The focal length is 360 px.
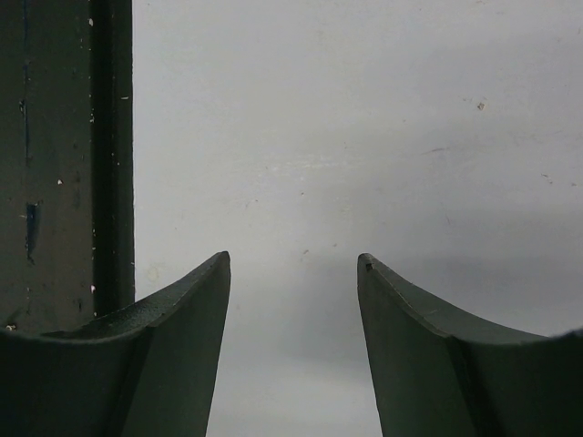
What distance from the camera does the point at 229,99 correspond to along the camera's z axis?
0.258 metres

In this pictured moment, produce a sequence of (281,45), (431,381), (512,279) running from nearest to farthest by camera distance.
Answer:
(431,381)
(512,279)
(281,45)

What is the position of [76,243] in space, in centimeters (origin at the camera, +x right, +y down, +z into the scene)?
(-17.5, 1.8, 28.3)

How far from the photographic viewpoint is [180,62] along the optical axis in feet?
0.874

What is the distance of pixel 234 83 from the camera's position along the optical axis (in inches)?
10.11

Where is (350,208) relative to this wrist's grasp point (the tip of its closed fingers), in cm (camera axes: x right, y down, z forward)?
(3.8, -2.6, 9.0)

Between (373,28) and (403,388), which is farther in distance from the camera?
(373,28)

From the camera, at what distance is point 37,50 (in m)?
0.288

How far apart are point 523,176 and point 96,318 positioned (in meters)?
0.323

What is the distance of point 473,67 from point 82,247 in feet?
1.022

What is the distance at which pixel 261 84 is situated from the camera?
0.828ft

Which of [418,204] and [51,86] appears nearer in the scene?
[418,204]

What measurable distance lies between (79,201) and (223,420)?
0.666ft

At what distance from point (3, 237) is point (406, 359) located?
34.4 cm

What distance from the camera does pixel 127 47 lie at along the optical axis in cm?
27.7

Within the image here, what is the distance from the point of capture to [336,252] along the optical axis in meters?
0.242

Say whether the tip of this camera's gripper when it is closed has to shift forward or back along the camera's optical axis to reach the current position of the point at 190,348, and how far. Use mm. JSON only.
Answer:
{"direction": "back", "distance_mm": 55}

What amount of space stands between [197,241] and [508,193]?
0.212 metres

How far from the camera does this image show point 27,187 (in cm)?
29.0

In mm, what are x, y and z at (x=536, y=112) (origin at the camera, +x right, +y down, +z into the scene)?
(147, -66, 214)

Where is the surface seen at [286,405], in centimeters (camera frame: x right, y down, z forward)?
(-0.7, 13.0, 25.0)

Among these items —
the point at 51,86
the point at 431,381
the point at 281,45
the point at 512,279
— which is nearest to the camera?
the point at 431,381

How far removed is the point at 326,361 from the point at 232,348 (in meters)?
0.069

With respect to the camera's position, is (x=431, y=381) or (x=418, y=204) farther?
(x=418, y=204)

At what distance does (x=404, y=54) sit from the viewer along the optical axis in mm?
231

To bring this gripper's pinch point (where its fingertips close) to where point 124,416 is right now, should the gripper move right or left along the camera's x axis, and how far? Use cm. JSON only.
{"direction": "left", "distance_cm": 3.0}

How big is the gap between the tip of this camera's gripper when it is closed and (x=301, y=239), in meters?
0.098
